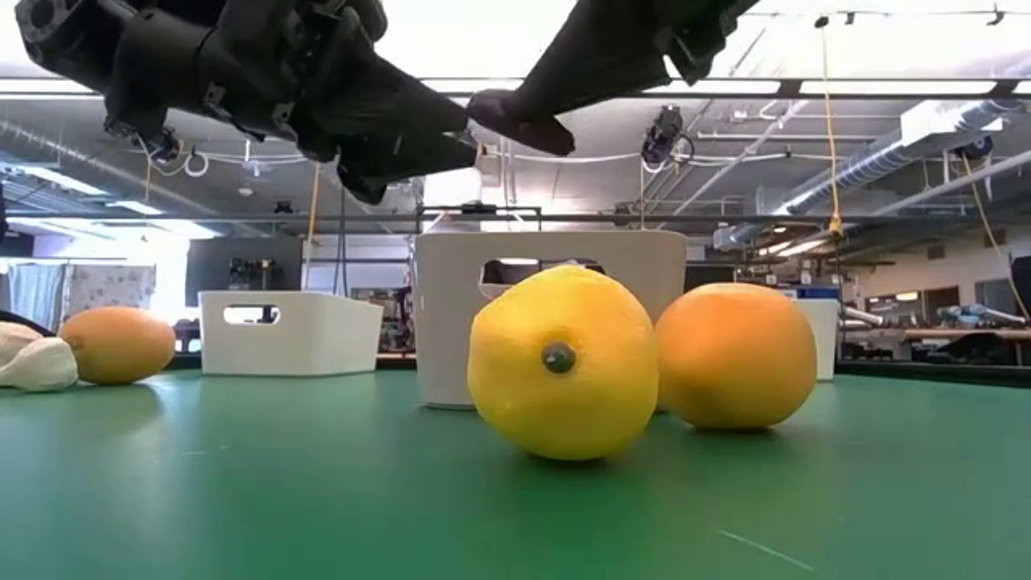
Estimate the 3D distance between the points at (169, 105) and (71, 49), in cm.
6.3
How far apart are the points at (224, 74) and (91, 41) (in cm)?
9.5
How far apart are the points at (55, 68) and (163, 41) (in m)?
0.082
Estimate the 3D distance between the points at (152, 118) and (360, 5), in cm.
15.0
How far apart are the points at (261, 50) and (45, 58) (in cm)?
20.0
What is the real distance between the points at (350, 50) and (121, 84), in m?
0.150
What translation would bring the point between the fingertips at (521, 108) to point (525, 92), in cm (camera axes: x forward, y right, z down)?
-1.0, 0.2, -0.5
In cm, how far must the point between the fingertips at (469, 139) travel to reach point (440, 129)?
2.8
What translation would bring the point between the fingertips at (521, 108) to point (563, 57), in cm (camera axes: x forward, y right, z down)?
-2.7, 1.9, -1.5
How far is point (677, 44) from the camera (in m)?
0.315
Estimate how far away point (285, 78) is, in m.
0.241
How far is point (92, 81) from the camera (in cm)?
32.8
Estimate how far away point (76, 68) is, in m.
0.314
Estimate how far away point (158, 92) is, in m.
0.310
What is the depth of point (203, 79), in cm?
29.7
